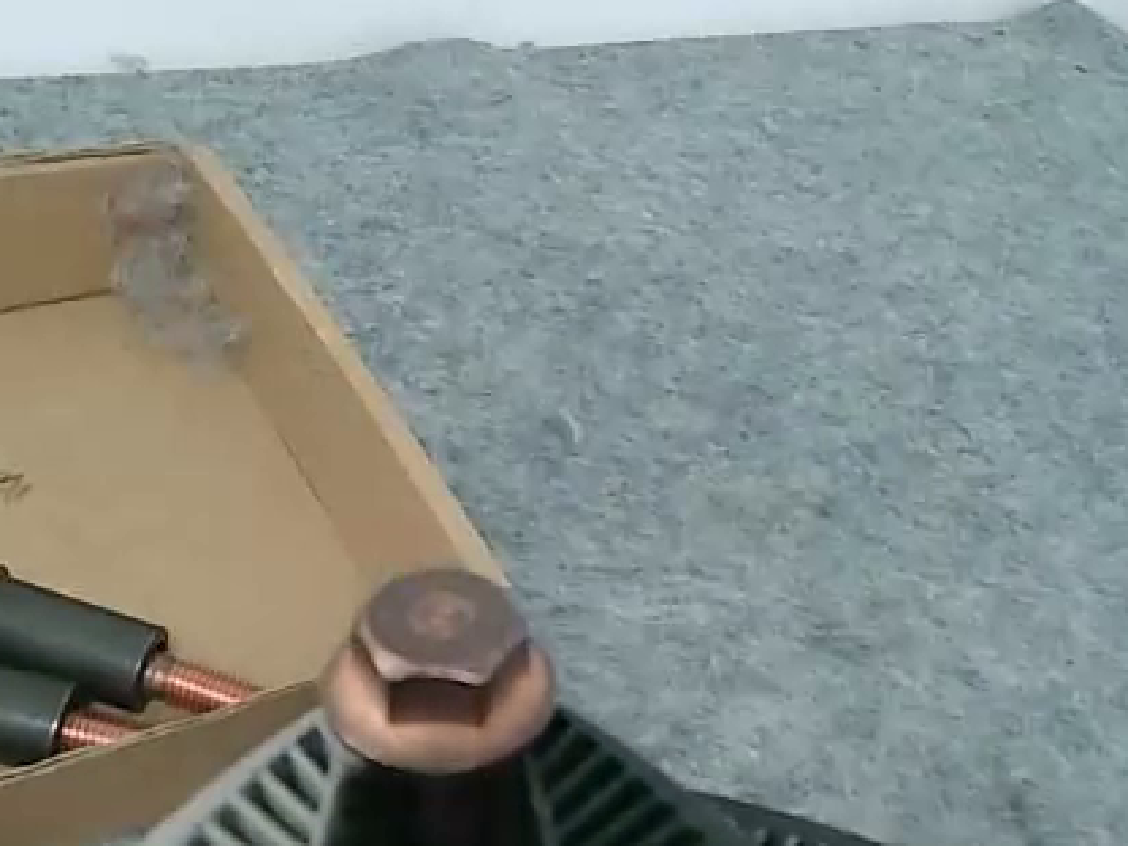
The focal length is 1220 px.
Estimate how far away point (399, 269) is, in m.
0.360
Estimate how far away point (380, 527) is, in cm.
25.9
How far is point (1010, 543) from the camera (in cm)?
32.6
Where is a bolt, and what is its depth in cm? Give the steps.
Pixel: (443, 668)
Opposite edges: (437, 570), (437, 771)
Size in the image = 771 - 570 = 201 px
True size ≈ 1.8 cm
Depth = focal length * true size / size in the image = 1220 * 1.8 / 201 = 10.9 cm
